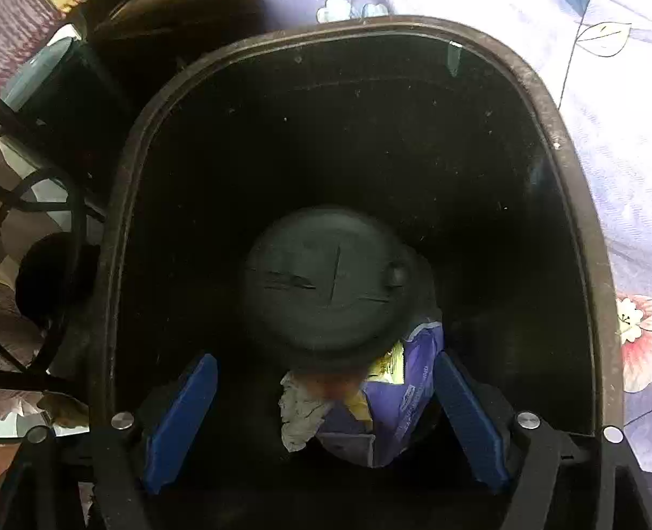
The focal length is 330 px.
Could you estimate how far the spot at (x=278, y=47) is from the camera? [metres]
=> I'd say 0.156 metres.
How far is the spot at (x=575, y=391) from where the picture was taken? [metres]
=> The depth is 0.094 metres.
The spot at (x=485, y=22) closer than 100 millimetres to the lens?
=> no
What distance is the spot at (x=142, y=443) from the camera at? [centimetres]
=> That's 6.4 centimetres.
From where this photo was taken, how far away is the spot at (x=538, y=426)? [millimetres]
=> I'd estimate 65 millimetres.
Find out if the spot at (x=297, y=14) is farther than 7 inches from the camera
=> yes
